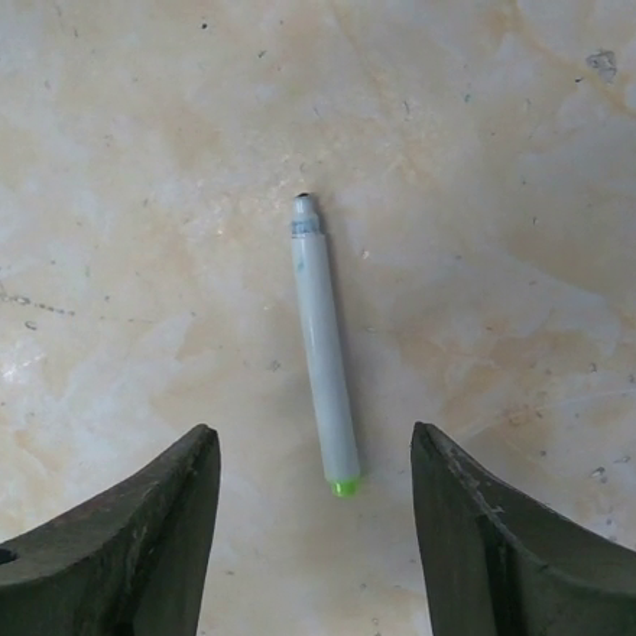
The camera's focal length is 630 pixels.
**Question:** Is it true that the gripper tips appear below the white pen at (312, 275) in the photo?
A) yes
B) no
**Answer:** A)

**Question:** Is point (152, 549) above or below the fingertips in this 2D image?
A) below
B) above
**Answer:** A)

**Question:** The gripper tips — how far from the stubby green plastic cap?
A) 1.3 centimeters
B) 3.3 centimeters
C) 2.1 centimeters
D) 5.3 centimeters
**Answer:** B)

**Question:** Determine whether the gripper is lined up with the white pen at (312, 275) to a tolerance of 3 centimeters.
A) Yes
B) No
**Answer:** A)

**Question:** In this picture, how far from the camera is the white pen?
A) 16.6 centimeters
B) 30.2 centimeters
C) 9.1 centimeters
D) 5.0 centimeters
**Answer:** A)

